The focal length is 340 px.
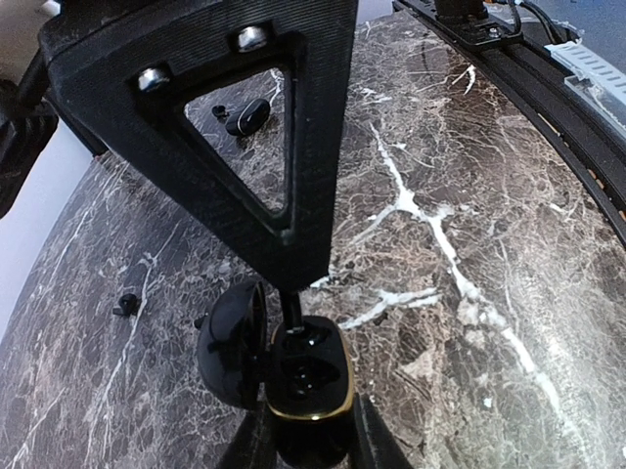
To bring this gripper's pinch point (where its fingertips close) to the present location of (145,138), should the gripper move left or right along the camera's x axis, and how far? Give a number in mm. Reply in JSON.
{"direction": "left", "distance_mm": 35}

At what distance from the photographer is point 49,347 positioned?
279mm

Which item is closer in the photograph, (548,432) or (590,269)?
(548,432)

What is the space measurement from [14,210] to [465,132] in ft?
2.312

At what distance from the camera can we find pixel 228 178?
7.9cm

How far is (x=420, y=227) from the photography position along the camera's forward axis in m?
0.188

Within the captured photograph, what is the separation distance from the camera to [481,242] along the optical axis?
164 millimetres

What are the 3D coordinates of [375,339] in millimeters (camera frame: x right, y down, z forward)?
(34, 51, 158)

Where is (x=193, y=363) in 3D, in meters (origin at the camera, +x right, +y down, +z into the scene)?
(-0.071, 0.081, 0.193)

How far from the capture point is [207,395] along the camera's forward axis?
0.576 ft

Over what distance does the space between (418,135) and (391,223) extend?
86 millimetres

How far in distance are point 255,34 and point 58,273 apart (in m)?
0.469

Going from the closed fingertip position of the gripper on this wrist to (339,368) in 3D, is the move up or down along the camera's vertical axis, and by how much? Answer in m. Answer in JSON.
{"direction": "up", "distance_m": 0.019}

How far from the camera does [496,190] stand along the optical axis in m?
0.179

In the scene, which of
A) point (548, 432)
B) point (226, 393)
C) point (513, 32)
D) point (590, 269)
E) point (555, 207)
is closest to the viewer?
point (226, 393)

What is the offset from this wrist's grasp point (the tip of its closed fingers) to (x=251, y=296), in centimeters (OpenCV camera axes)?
(-1.8, -3.6, 0.3)

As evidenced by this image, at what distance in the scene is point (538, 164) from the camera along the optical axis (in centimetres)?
17.4

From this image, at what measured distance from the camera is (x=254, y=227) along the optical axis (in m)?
0.081

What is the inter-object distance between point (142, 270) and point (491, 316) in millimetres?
276

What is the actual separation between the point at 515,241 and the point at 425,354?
0.253ft

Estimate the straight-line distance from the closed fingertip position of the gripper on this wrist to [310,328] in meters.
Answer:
0.027

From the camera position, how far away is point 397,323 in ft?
0.520

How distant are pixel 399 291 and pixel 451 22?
349mm

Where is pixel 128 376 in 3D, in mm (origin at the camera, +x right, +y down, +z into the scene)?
(-130, 104, 209)

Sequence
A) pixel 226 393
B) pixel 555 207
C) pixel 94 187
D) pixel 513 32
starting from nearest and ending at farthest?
1. pixel 226 393
2. pixel 555 207
3. pixel 513 32
4. pixel 94 187

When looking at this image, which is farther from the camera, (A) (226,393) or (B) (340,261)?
(B) (340,261)

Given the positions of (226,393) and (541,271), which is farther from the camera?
(541,271)
